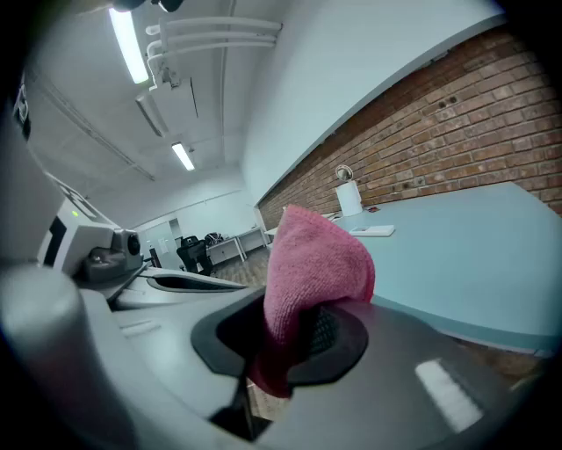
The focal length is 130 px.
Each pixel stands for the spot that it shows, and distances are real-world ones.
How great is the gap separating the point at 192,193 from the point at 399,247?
14.780 ft

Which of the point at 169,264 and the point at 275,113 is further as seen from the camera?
the point at 169,264

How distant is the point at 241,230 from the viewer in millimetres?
3972

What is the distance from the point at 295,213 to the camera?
102mm

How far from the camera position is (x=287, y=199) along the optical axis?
2140mm

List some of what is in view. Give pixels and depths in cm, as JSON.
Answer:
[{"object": "remote", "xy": [373, 229], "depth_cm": 39.9}, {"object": "pink cloth", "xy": [314, 267], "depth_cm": 8.0}]

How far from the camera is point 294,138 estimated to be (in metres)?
1.227

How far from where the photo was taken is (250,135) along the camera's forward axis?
226.9cm

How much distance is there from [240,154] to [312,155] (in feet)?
9.762

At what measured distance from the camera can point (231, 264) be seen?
3488 millimetres

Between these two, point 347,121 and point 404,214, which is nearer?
point 404,214

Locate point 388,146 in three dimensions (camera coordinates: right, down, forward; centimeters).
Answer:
(65.4, -46.8, 63.0)

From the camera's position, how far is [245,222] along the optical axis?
4.012 m

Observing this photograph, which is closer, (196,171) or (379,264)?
(379,264)

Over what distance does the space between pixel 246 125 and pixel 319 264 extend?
3070 millimetres

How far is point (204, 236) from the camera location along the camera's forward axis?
358.7 centimetres

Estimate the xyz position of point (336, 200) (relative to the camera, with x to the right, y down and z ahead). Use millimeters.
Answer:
(512, -200, 1210)

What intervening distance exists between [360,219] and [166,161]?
4.071 meters
